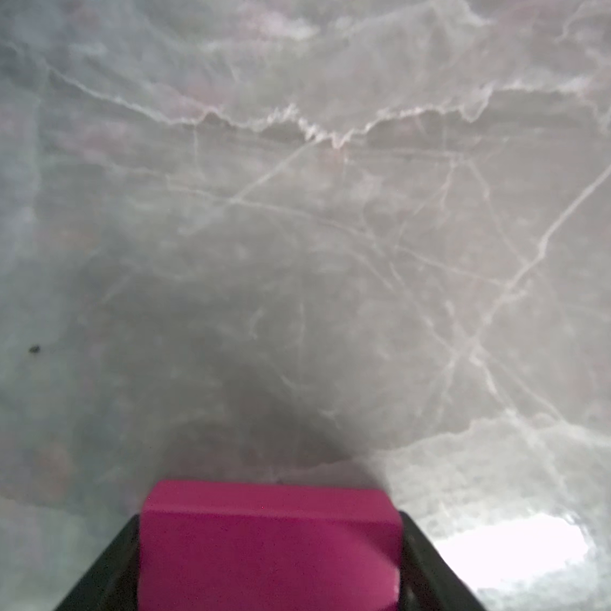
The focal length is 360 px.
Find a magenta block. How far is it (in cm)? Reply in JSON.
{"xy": [260, 560], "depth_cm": 8.1}
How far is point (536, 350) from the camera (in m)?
0.096
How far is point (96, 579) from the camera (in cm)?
7.0
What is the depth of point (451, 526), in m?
0.098
